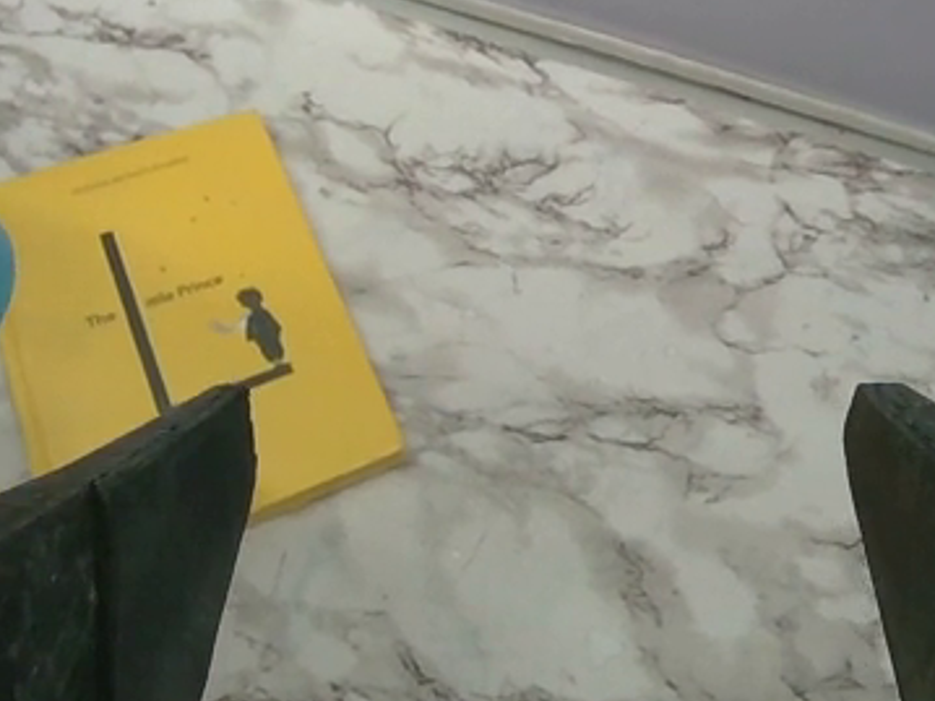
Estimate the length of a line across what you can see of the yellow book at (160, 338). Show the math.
Physical span ≈ 14.8 cm
Edges: (11, 385), (335, 285)
Apparent span = sqrt((335 - 11)^2 + (385 - 285)^2) = 339 px
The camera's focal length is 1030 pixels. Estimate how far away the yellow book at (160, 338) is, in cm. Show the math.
Distance = focal length * physical span / apparent span = 1030 * 14.8 / 339 = 45.0 cm
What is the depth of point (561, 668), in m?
0.43
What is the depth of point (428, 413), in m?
0.48
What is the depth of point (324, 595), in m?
0.43
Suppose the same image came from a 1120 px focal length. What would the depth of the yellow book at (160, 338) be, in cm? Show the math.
Distance = focal length * physical span / apparent span = 1120 * 14.8 / 339 = 48.9 cm
